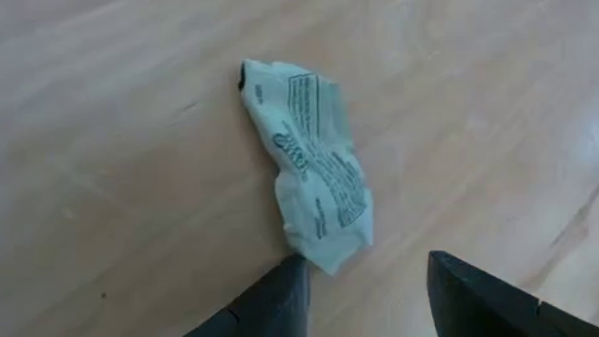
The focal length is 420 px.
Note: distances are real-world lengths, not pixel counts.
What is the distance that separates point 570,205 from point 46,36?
0.166 meters

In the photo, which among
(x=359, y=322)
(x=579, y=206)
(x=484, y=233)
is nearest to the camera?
(x=359, y=322)

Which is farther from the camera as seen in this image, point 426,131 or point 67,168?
point 426,131

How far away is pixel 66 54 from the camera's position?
3.04 inches

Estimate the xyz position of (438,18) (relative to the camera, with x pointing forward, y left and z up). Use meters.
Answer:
(0.117, -0.039, 0.042)

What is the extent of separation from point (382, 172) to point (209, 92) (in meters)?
0.048

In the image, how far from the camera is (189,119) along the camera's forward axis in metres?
0.087

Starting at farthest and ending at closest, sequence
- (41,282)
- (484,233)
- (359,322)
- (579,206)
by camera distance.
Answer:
(579,206)
(484,233)
(359,322)
(41,282)

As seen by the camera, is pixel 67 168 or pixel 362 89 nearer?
pixel 67 168

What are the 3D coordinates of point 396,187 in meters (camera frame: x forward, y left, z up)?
(0.111, -0.026, -0.005)

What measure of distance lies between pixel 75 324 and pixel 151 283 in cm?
1.5

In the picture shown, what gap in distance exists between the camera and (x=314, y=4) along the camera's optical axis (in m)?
0.100

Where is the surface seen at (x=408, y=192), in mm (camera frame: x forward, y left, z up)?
(112, -30, -7)

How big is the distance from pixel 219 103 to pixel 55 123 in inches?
1.19

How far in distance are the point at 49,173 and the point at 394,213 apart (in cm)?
7.9

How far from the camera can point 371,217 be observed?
4.03 inches

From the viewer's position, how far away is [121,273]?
0.081 m

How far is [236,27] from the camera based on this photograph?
0.091 meters

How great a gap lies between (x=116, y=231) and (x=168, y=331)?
2.3cm

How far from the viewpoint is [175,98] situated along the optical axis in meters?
0.085

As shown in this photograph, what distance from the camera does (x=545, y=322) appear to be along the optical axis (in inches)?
2.48

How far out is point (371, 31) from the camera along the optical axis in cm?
10.7

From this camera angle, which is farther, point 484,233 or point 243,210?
point 484,233
